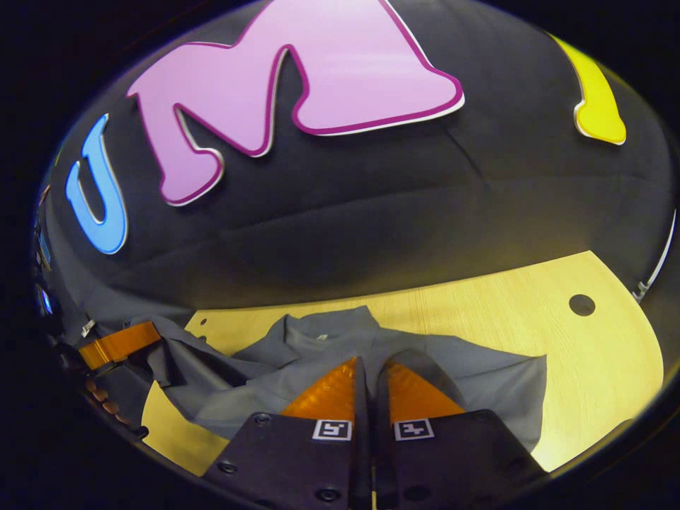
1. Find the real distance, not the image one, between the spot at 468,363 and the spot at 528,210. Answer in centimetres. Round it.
approximately 25 cm
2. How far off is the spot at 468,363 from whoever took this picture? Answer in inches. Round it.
approximately 9 in
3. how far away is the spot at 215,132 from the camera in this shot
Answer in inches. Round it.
approximately 7 in
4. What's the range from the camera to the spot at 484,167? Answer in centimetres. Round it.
approximately 19 cm
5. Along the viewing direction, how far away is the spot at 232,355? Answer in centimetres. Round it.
approximately 41 cm
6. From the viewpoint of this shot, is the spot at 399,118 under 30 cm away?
yes
